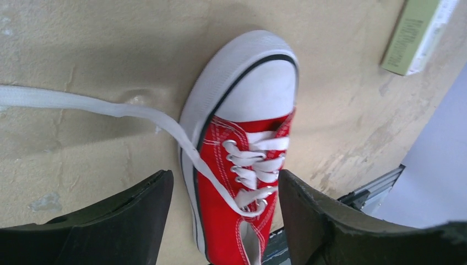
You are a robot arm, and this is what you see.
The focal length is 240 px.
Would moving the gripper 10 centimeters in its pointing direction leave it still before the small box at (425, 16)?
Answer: yes
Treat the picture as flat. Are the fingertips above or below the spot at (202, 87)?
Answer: below
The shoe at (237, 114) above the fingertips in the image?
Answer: yes
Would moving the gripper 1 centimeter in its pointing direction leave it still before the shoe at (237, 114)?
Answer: yes
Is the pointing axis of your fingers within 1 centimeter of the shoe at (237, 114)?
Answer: no
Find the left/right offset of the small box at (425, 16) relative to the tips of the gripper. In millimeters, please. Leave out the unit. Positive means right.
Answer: 213
